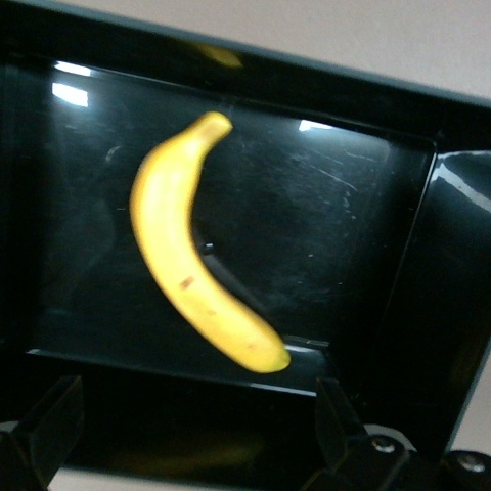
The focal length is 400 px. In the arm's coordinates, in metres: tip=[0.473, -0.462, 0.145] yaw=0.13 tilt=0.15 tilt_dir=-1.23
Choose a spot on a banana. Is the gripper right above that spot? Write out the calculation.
Banana: pixel (165, 184)
Going straight down, the gripper lands at: (203, 307)
Error right in the image ≈ -0.022 m
Error up in the image ≈ 0.081 m
Image right, in the arm's axes = (cos(yaw), sin(yaw)) = (cos(0.13), sin(0.13)) = (0.992, 0.130)
Image up, in the arm's axes = (-sin(yaw), cos(yaw)) = (-0.130, 0.992)
Move = error right * image right + error up * image up = -0.022 * (0.992, 0.130) + 0.081 * (-0.130, 0.992) = (-0.032, 0.077) m
Goal = tip + move = (0.473, -0.462) + (-0.032, 0.077) = (0.441, -0.385) m
Length of the move = sqrt((-0.032)^2 + 0.077^2) = 0.083 m
Lined up (within 0.02 m)? 0.083 >= 0.02, so no
